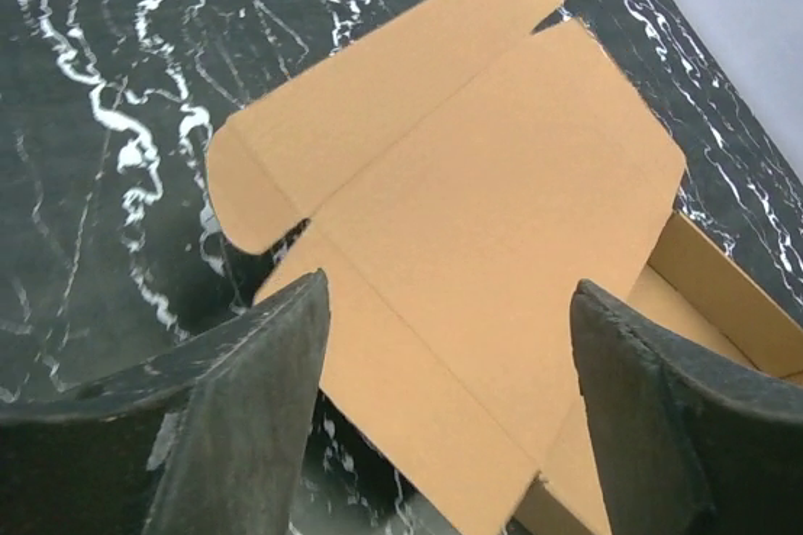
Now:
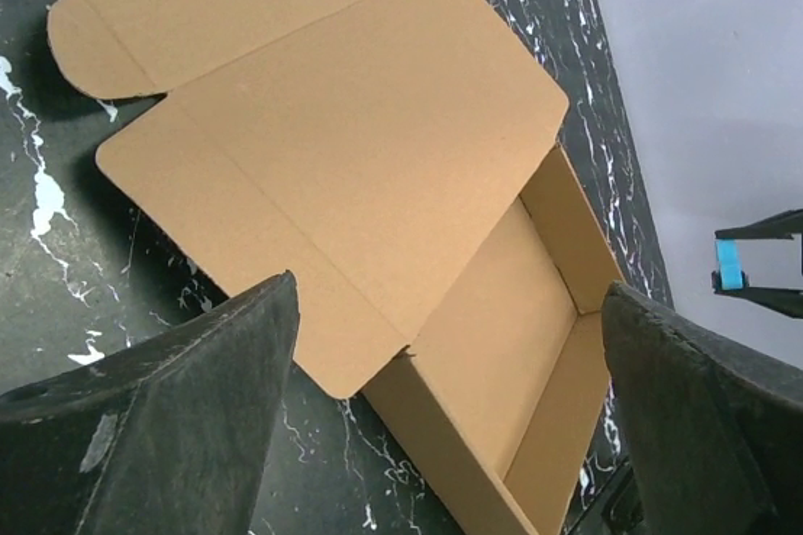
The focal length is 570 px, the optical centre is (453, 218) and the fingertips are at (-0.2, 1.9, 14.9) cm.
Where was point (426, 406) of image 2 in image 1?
[573, 526]
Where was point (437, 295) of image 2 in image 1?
[562, 408]
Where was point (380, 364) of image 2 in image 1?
[517, 500]
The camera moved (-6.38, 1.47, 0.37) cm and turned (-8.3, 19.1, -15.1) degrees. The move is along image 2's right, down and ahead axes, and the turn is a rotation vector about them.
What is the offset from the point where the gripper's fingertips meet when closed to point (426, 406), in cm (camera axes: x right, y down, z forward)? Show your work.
Match in image 1: (573, 526)
Lens distortion: small
Corrected for the turn = (573, 526) rotated by (8.3, -19.1, 15.1) degrees = (312, 423)
Disparity in x = 312 - 426 = -114 px
Pixels from centre = 312 - 453 = -141 px
Depth = (focal length * move right - pixels from centre * move ahead) / disparity = (570 * (-6.38) - (-141) * 0.37) / (-114) = (-3636.6 - (-52.17)) / (-114) = -3584.43 / (-114) = 31.4 cm
Right of the camera = (x - centre x) * depth / focal length = (426 - 453) * 31.4 / 570 = -1.5 cm
Down from the camera = (y - centre y) * depth / focal length = (406 - 218) * 31.4 / 570 = 10.4 cm
Offset = (right, down, depth) - fingertips = (-1.5, 10.4, 31.4) - (-0.2, 1.9, 14.9) = (-1.3, 8.5, 16.5) cm
Between the fingers? no
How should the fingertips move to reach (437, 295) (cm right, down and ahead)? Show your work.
Match in image 1: (562, 408)
Lens distortion: small
Corrected for the turn = (562, 408) rotated by (8.3, -19.1, 15.1) degrees = (330, 317)
Disparity in x = 330 - 437 = -107 px
Pixels from centre = 330 - 453 = -123 px
Depth = (focal length * move right - pixels from centre * move ahead) / disparity = (570 * (-6.38) - (-123) * 0.37) / (-107) = (-3636.6 - (-45.51)) / (-107) = -3591.09 / (-107) = 33.6 cm
Right of the camera = (x - centre x) * depth / focal length = (437 - 453) * 33.6 / 570 = -0.9 cm
Down from the camera = (y - centre y) * depth / focal length = (295 - 218) * 33.6 / 570 = 4.5 cm
Offset = (right, down, depth) - fingertips = (-0.9, 4.5, 33.6) - (-0.2, 1.9, 14.9) = (-0.7, 2.6, 18.7) cm
Between the fingers? no
